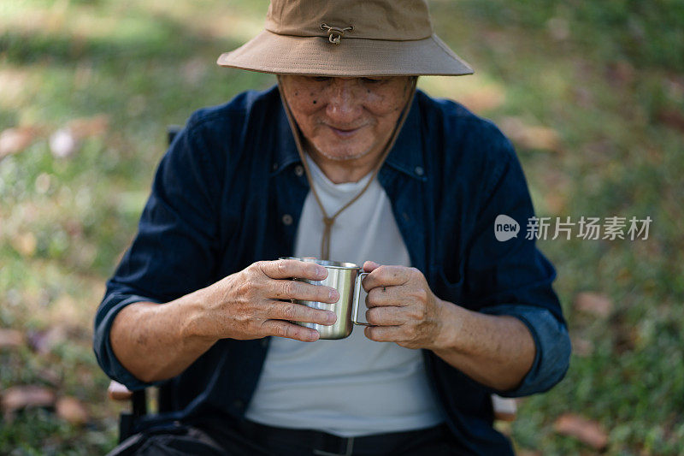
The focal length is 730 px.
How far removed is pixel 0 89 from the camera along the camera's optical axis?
5582 millimetres

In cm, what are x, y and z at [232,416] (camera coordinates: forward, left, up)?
(244, 36, -63)

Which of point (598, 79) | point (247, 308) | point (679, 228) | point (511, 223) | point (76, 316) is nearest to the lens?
point (247, 308)

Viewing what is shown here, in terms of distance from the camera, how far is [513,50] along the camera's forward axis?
6465 millimetres

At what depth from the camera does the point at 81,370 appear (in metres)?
3.66

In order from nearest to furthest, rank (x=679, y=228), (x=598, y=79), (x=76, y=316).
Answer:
(x=76, y=316), (x=679, y=228), (x=598, y=79)

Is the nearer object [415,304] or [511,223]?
[415,304]

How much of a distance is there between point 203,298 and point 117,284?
1.55 feet

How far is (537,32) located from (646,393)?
4082mm

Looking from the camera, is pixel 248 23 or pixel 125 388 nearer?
pixel 125 388

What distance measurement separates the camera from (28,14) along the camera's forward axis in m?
6.46

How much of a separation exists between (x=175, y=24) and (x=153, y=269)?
4894 millimetres

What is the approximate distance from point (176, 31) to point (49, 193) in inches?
98.4

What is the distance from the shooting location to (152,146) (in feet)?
17.1

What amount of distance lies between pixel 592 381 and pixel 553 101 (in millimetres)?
2702

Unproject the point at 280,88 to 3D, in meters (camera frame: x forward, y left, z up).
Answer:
(2.32, 0.19, 0.44)

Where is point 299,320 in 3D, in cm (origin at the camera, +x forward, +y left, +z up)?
(182, 11, -23)

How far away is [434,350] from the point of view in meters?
2.17

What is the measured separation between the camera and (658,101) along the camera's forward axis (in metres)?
5.85

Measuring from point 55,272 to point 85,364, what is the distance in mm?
707

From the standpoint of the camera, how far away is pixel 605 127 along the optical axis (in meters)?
5.53

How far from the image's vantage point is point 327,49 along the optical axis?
203 centimetres

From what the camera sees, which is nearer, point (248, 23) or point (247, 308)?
point (247, 308)
